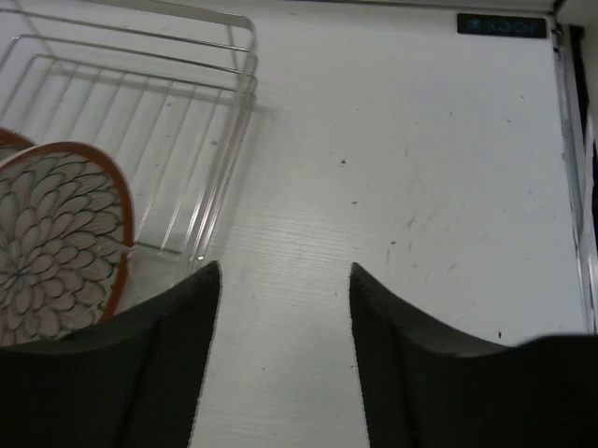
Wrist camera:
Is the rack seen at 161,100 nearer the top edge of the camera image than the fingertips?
Yes.
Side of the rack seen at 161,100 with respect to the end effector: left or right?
Left, that's it.
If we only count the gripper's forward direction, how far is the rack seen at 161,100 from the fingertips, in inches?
Roughly 12.3 in.
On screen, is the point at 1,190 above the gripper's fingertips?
Yes.
